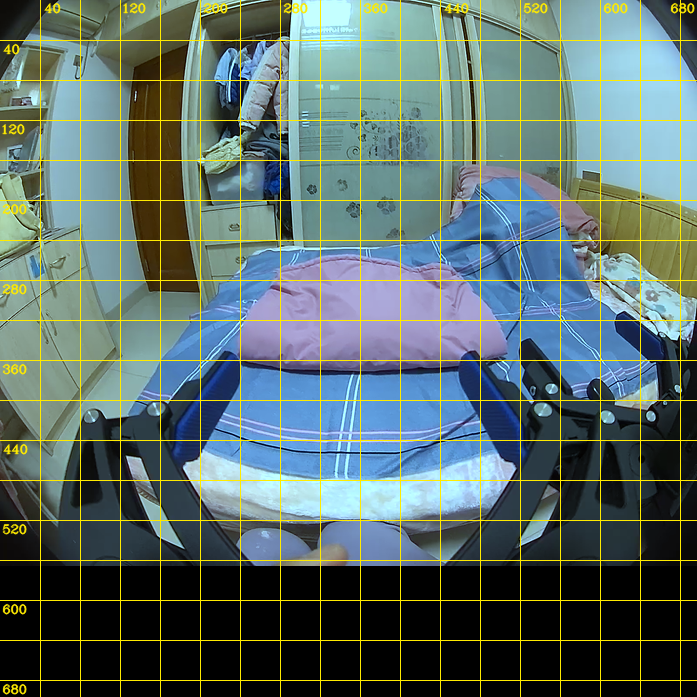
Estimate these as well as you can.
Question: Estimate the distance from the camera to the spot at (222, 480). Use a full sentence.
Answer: Along the camera's viewing axis, the spot at (222, 480) is 0.256 m out.

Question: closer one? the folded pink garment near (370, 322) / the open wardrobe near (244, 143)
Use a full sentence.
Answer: Between the folded pink garment near (370, 322) and the open wardrobe near (244, 143), the one that comes first in depth is the folded pink garment.

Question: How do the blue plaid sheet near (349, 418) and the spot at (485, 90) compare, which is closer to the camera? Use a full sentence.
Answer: Looking at the blue plaid sheet near (349, 418) and the spot at (485, 90), what sits nearer the lens is the blue plaid sheet near (349, 418).

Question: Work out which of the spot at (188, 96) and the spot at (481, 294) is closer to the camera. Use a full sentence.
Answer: Comparing how far the spot at (188, 96) and the spot at (481, 294) are from the camera, the nearer is the spot at (481, 294).

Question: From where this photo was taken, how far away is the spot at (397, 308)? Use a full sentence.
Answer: The camera sees the spot at (397, 308) at a depth of 0.522 m.

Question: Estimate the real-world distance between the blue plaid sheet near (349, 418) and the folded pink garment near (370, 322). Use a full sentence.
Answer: The distance from the blue plaid sheet near (349, 418) to the folded pink garment near (370, 322) is 0.182 m.

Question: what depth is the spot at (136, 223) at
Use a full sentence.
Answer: The z-distance from the camera to the spot at (136, 223) is 1.721 m.

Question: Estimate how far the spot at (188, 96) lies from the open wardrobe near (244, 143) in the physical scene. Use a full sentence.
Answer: Measured point to point, the open wardrobe near (244, 143) and the spot at (188, 96) are 0.449 m apart.

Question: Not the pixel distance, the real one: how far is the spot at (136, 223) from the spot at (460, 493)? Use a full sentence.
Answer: The actual distance between the spot at (136, 223) and the spot at (460, 493) is close to 2.564 m.

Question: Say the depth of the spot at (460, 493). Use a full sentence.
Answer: The distance between the camera and the spot at (460, 493) comes out to 0.252 m.

